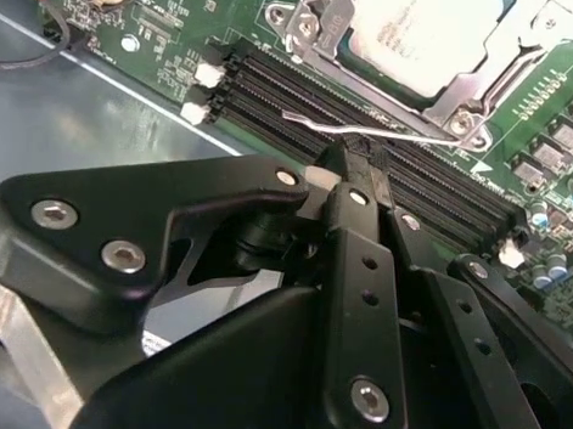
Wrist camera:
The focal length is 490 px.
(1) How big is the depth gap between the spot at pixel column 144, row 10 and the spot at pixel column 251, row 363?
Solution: 12.8 centimeters
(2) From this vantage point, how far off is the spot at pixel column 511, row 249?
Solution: 19.7 centimeters
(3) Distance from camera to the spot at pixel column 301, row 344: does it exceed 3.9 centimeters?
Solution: Yes
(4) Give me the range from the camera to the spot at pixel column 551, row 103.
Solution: 17.0 centimeters
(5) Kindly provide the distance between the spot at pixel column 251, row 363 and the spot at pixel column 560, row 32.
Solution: 15.0 centimeters
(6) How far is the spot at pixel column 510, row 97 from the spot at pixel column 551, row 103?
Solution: 1.5 centimeters
